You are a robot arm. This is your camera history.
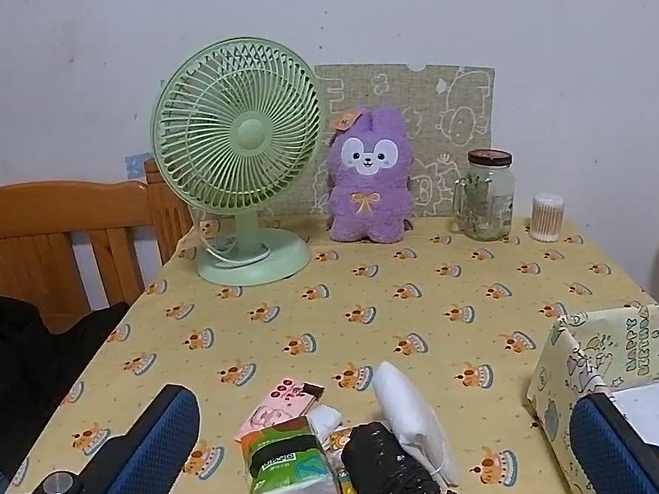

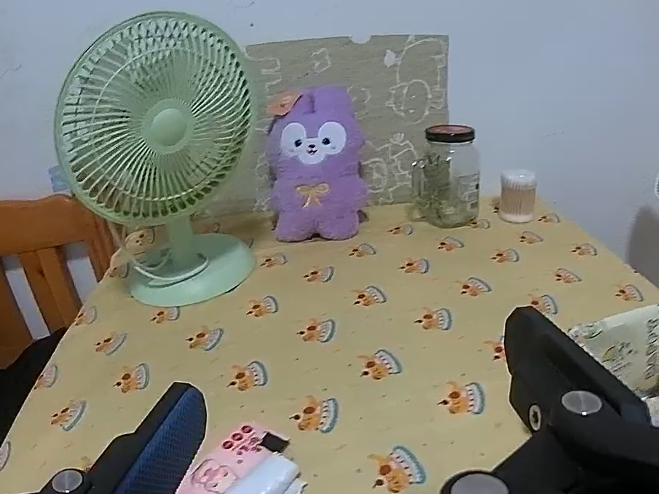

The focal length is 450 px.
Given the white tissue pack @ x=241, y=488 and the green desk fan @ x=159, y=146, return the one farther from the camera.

the green desk fan

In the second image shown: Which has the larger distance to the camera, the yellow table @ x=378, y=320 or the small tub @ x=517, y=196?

the small tub

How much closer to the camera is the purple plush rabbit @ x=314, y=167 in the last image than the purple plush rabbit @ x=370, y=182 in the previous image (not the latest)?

99 mm

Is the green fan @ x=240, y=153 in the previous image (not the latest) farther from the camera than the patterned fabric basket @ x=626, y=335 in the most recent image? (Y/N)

Y

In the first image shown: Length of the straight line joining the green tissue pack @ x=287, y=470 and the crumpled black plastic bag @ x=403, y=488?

roughly 72 mm

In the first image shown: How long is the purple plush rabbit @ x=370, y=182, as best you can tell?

roughly 223 mm

